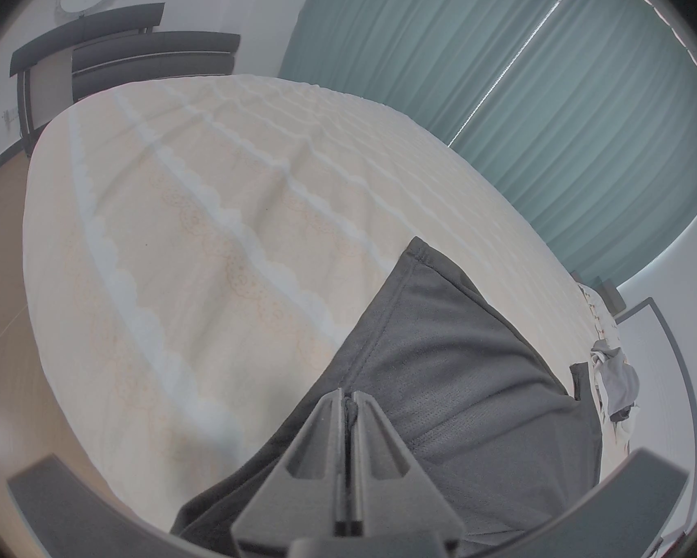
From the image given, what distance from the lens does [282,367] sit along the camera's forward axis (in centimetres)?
9.6

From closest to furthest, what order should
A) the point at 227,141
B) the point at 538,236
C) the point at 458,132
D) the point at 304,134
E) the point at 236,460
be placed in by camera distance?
the point at 236,460, the point at 227,141, the point at 304,134, the point at 538,236, the point at 458,132

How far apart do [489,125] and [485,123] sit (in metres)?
0.026

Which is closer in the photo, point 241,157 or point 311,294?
point 311,294

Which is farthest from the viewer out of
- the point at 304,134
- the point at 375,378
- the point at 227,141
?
the point at 304,134

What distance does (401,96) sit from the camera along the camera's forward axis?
3.914 feet

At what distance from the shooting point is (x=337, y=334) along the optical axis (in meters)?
0.119

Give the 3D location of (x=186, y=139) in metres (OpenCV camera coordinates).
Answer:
(-0.158, -0.139, 0.155)

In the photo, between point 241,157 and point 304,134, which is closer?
point 241,157

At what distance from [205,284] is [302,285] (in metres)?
0.056

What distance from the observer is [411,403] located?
0.106 meters

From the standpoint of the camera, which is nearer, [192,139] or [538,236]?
[192,139]

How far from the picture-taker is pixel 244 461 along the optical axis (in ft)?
0.213

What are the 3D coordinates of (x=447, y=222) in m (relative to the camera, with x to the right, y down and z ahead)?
(0.143, -0.083, 0.285)

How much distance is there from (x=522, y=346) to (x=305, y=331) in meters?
0.217

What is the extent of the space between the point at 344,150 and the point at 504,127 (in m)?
1.429

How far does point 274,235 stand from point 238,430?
0.380ft

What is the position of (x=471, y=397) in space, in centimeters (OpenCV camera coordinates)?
(8.6, 8.1, 12.2)

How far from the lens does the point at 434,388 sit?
11.8 cm

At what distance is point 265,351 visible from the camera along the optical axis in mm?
97

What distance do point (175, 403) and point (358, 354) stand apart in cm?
9.3

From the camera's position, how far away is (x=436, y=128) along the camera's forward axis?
1.210 m

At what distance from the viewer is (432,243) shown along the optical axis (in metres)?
0.225
